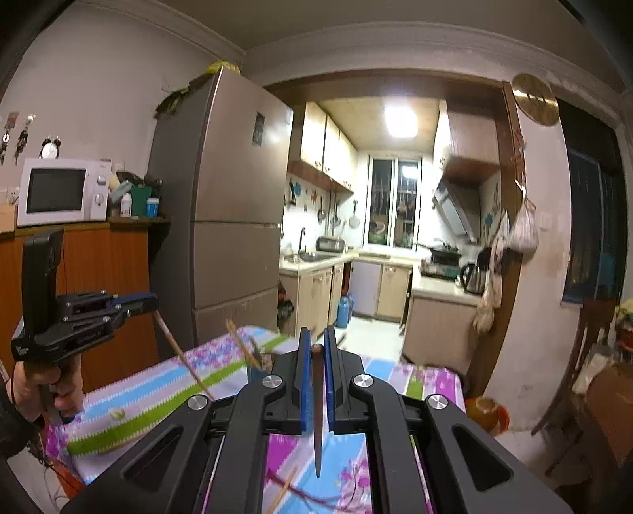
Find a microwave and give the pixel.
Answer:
(63,192)

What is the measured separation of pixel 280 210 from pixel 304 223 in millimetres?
1616

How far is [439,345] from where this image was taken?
1398 mm

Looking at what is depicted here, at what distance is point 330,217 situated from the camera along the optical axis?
137.32 inches

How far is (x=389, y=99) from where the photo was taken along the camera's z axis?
169.3 cm

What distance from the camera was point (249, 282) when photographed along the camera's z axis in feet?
3.725

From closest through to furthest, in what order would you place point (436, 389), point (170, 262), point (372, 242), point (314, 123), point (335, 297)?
point (436, 389) → point (170, 262) → point (314, 123) → point (335, 297) → point (372, 242)

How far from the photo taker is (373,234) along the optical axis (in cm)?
345.6

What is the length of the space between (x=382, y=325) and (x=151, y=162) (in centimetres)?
283.7

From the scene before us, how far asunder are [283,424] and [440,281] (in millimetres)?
1942

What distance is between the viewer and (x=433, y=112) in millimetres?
1724

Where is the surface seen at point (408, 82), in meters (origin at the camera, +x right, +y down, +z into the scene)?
(0.563, -1.128, 1.070)

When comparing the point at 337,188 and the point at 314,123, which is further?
the point at 337,188

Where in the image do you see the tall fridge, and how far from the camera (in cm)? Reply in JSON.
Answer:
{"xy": [234, 206], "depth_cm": 97.2}

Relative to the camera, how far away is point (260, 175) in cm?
107.7

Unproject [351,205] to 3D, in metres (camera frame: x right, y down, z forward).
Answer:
(0.527, -0.922, 3.393)

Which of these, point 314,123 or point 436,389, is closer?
point 436,389

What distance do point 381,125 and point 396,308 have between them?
7.122 ft

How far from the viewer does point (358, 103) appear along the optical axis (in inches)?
73.81
